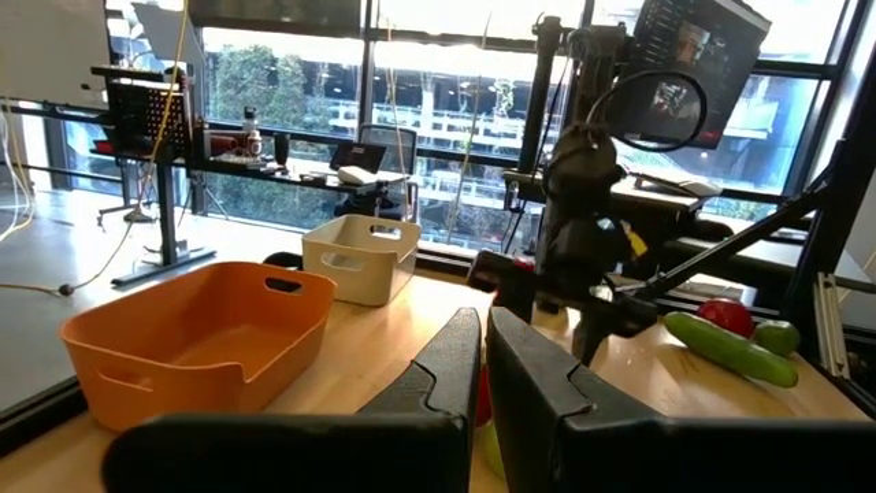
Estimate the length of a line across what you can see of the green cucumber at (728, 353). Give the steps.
True size ≈ 4.2 cm
Edge pixels: (723, 366), (737, 335)
Size in pixels = √((737 − 723)² + (366 − 335)²) = 34 px
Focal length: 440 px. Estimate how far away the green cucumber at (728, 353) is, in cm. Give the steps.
Depth = focal length × true size ÷ size in pixels = 440 × 4.2 ÷ 34 = 54.4 cm
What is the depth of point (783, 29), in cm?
258.9
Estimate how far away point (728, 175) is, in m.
2.871
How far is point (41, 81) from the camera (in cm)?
343.4
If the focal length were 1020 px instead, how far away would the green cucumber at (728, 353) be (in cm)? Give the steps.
Depth = focal length × true size ÷ size in pixels = 1020 × 4.2 ÷ 34 = 126.0 cm
